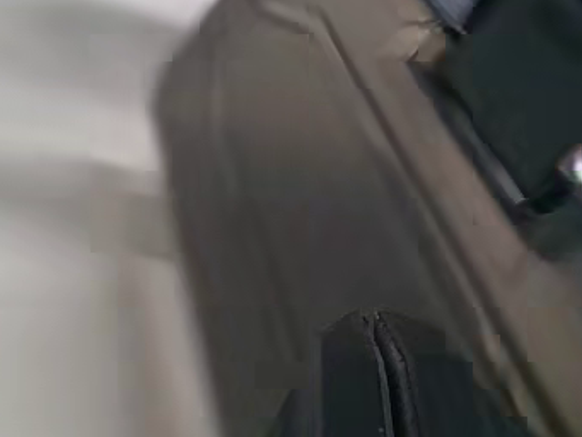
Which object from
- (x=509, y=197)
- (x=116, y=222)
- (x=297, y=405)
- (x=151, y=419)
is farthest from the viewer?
(x=116, y=222)

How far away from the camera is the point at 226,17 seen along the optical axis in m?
0.20

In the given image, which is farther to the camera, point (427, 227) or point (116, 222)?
point (116, 222)

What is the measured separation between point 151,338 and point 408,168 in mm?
79

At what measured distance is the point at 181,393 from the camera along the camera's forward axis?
0.16 m

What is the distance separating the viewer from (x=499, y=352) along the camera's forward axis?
10.0 cm

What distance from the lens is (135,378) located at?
157 mm

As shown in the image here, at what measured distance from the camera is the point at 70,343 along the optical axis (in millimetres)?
158

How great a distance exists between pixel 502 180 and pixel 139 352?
3.73 inches

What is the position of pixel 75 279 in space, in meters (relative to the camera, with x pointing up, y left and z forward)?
(-0.016, 0.054, 0.172)

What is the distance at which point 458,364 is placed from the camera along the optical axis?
0.07m

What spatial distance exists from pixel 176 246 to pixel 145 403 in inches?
2.05

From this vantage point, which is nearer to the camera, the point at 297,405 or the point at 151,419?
the point at 297,405

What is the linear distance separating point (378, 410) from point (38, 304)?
0.389ft

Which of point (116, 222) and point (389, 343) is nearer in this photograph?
point (389, 343)

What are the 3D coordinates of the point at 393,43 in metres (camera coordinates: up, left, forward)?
(0.037, -0.022, 0.146)

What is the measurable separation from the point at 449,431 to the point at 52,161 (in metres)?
0.16

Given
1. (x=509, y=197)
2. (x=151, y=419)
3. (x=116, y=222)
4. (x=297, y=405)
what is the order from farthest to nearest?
1. (x=116, y=222)
2. (x=151, y=419)
3. (x=509, y=197)
4. (x=297, y=405)

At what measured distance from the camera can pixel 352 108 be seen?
14.3 centimetres

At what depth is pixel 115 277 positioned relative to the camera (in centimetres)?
17.6

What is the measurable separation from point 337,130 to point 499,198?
1.63 inches

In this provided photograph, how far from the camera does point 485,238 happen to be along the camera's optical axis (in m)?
0.11

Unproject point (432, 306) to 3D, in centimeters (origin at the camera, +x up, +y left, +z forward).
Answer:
(-1.4, -2.3, 10.9)
